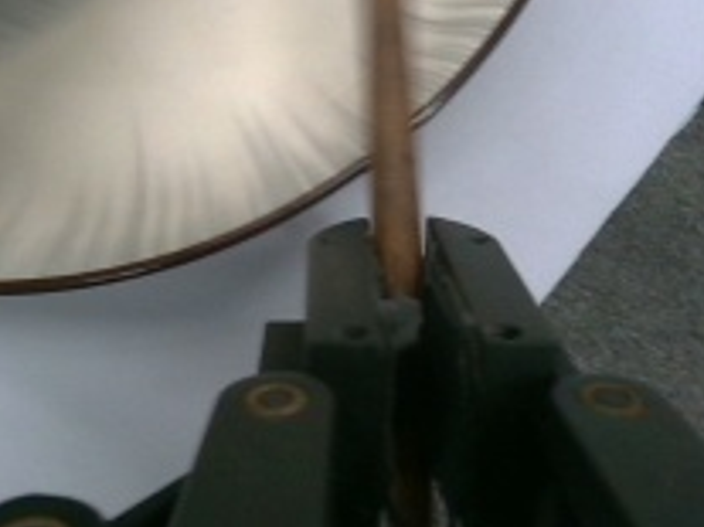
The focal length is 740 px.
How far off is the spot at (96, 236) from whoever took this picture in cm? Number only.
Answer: 11.6
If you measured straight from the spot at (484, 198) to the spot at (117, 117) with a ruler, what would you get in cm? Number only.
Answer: 7.0
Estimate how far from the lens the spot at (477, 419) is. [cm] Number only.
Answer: 7.7
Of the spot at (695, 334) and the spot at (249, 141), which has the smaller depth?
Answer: spot at (249, 141)
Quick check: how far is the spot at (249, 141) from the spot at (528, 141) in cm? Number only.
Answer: 5.4
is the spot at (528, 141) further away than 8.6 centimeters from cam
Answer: yes
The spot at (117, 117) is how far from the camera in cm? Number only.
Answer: 12.9
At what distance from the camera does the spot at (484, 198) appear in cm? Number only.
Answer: 14.3
